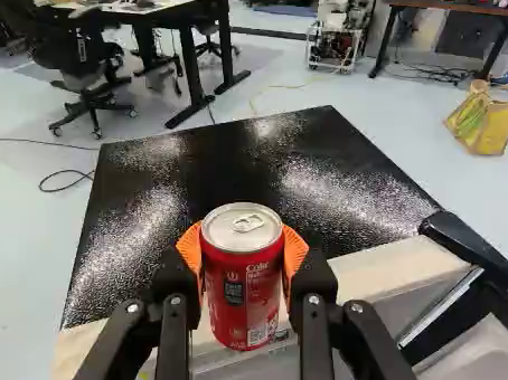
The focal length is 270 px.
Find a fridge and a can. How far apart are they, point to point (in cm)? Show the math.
Fridge: pixel (222, 152), depth ≈ 47.9 cm
Can: pixel (245, 303), depth ≈ 17.9 cm
Offset in the image plane ≈ 14.9 cm
Depth offset = 47.9 - 17.9 = 30.0 cm
Straight-line distance = √(offset in the image plane² + depth offset²) = √(14.9² + 30.0²) = 33.5 cm
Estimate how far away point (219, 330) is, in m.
0.20
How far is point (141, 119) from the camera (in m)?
2.21
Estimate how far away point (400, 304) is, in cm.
30.3
